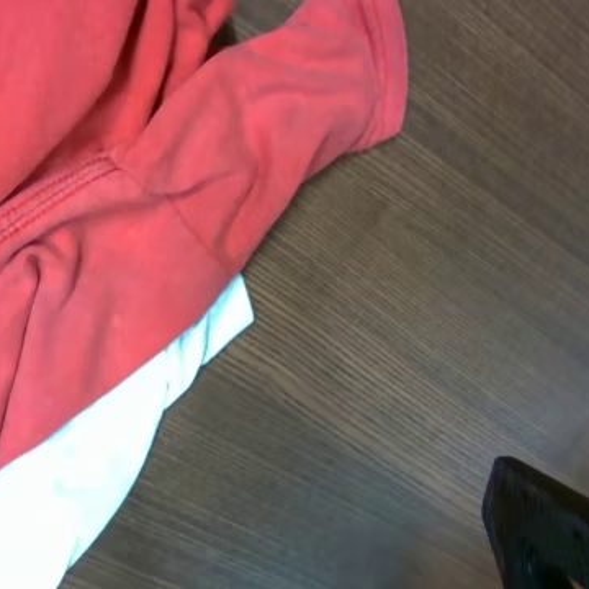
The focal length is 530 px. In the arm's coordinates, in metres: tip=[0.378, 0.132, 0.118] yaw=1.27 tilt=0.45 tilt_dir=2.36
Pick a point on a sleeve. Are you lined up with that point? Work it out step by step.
Sleeve: at (292, 100)
Going straight down, the gripper lands at: (164, 362)
Offset right in the image ≈ 0.047 m
Offset up in the image ≈ 0.101 m
Image right, in the arm's axes = (cos(yaw), sin(yaw)) = (cos(1.27), sin(1.27)) = (0.296, 0.955)
Image up, in the arm's axes = (-sin(yaw), cos(yaw)) = (-0.955, 0.296)
Move = offset right * image right + offset up * image up = 0.047 * (0.296, 0.955) + 0.101 * (-0.955, 0.296) = (-0.083, 0.075) m
Goal = tip + move = (0.378, 0.132) + (-0.083, 0.075) = (0.295, 0.207) m
Length of the move = sqrt((-0.083)^2 + 0.075^2) = 0.112 m
Lined up (within 0.02 m)? 0.112 >= 0.02, so no
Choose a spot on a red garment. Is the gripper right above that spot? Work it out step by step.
Red garment: at (5, 182)
Going straight down, the gripper lands at: (164, 362)
Offset right in the image ≈ -0.055 m
Offset up in the image ≈ 0.066 m
Image right, in the arm's axes = (cos(yaw), sin(yaw)) = (cos(1.27), sin(1.27)) = (0.296, 0.955)
Image up, in the arm's axes = (-sin(yaw), cos(yaw)) = (-0.955, 0.296)
Move = offset right * image right + offset up * image up = -0.055 * (0.296, 0.955) + 0.066 * (-0.955, 0.296) = (-0.079, -0.033) m
Goal = tip + move = (0.378, 0.132) + (-0.079, -0.033) = (0.299, 0.099) m
Length of the move = sqrt((-0.079)^2 + (-0.033)^2) = 0.086 m
Lined up (within 0.02 m)? 0.086 >= 0.02, so no
